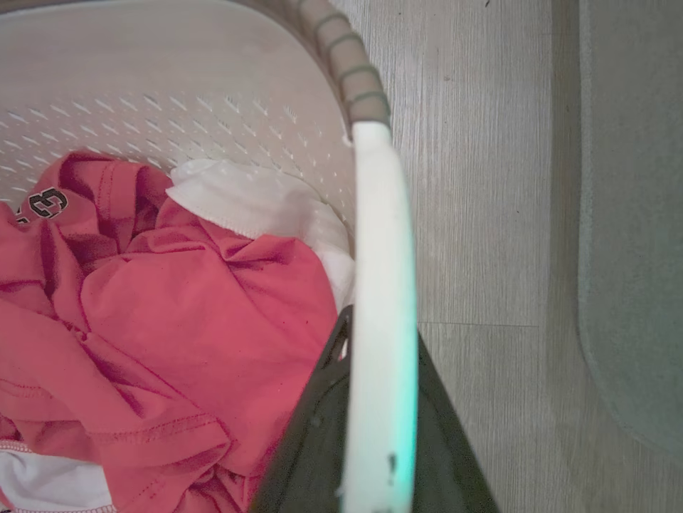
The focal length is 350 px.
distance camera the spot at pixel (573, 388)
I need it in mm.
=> Roughly 326 millimetres
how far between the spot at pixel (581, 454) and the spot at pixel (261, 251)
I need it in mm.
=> Roughly 363 millimetres
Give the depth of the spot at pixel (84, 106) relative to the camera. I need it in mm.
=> Roughly 172 millimetres
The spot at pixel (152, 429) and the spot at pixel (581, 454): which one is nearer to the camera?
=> The spot at pixel (152, 429)
